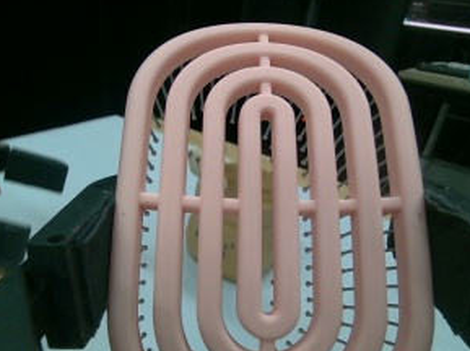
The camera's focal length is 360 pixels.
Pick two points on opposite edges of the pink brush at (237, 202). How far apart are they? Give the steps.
Physical size: about 6.4 cm
Edge pixels: (117, 202), (422, 202)
Size in pixels = 422 - 117 = 305 px
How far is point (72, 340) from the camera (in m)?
0.06
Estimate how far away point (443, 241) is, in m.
0.07
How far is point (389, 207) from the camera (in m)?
0.07
